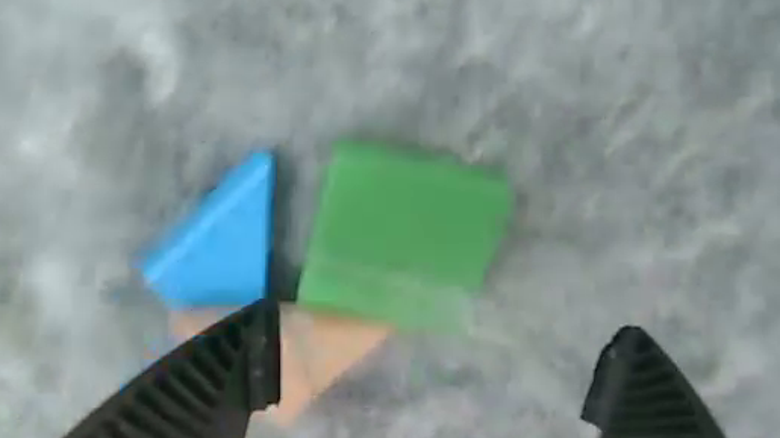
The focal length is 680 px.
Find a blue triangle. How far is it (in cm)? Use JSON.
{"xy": [217, 244], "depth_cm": 13.3}
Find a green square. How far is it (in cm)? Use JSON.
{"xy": [403, 229], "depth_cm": 13.2}
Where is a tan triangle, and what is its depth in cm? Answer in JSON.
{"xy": [323, 356], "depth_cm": 14.3}
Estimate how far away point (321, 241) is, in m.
0.134
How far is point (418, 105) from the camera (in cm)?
13.0
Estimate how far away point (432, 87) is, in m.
0.128
